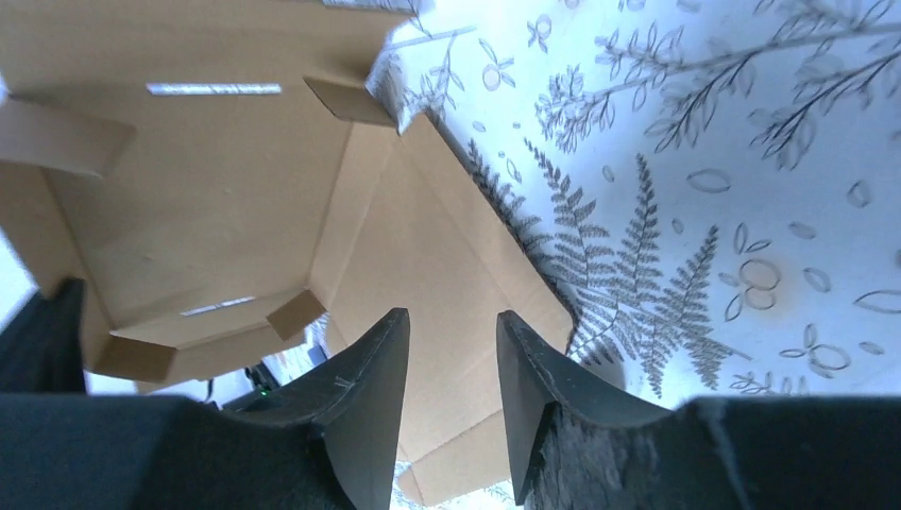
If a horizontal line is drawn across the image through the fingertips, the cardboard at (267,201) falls above it.
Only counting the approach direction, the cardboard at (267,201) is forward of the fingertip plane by 11.3 centimeters.
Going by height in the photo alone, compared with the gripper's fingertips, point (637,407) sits lower.
